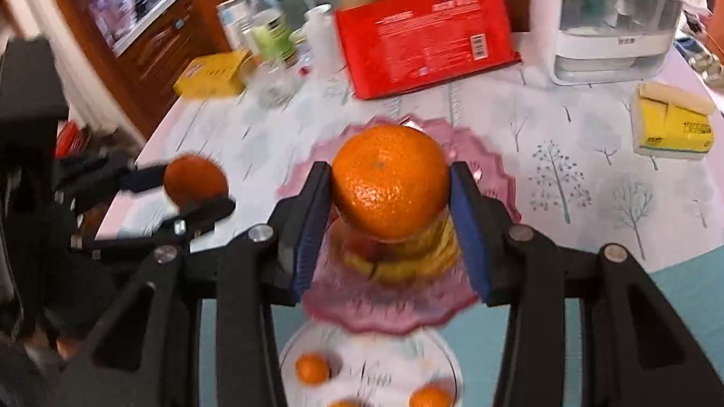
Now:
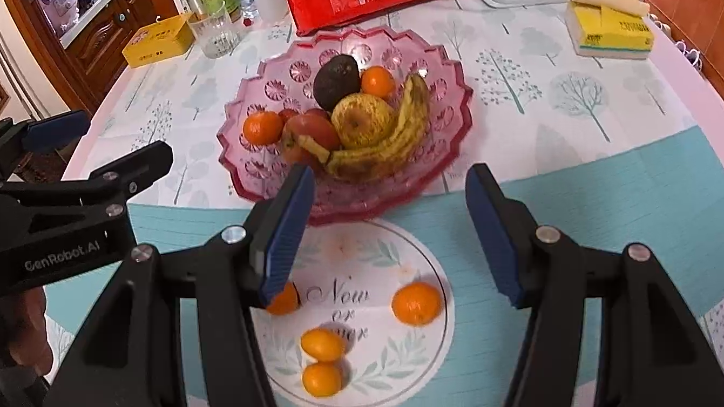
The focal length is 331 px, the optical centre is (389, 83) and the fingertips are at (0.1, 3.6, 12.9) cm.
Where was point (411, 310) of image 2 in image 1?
out of view
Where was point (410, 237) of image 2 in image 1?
[437, 338]
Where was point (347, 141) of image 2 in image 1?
[392, 246]
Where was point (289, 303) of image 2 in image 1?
[321, 376]
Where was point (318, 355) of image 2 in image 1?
out of view
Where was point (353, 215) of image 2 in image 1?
[391, 332]
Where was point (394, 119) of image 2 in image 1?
[439, 233]
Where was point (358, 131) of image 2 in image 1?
[403, 237]
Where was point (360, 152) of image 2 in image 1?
[403, 266]
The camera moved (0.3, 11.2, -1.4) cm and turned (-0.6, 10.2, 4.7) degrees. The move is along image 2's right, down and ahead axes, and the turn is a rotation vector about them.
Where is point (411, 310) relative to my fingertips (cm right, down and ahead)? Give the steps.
Same point in image 1: out of view, so can't triangulate
Depth ≈ 21.0 cm
Right of the camera ≈ 1.7 cm
Down from the camera ≈ 17.5 cm
Offset = (right, down, depth) - fingertips = (1.7, 17.5, 21.0) - (0.1, 3.6, 12.9) = (1.6, 13.9, 8.1) cm
If I closed now, would that point be between the fingertips? no
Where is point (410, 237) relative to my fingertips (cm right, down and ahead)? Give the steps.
Same point in image 1: (437, 338)
Lens distortion: too large to triangulate
Depth ≈ 29.1 cm
Right of the camera ≈ 2.0 cm
Down from the camera ≈ 14.8 cm
Offset = (right, down, depth) - fingertips = (2.0, 14.8, 29.1) - (0.1, 3.6, 12.9) = (1.9, 11.2, 16.2) cm
If I closed now, would that point be between the fingertips? no
